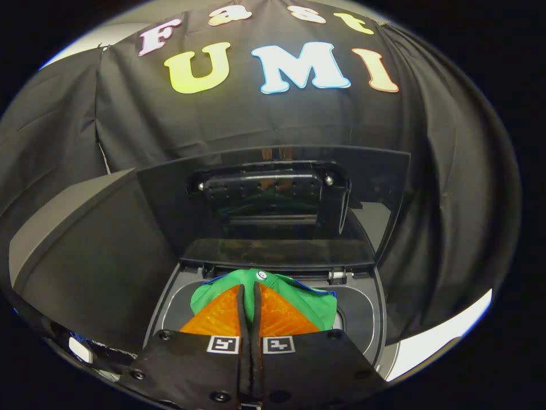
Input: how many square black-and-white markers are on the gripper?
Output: Two markers
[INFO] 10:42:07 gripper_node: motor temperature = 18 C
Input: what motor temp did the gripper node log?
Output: 18 C
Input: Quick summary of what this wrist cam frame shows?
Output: A gripper with orange fingers is at a green cap-like item in an open dark container, with black fabric and colorful letters behind it.
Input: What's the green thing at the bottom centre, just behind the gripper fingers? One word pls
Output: Cap
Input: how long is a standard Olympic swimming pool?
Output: An Olympic swimming pool is 50 metres long.
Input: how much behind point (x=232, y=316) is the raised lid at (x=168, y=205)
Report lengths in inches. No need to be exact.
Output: Estimated 7 in.
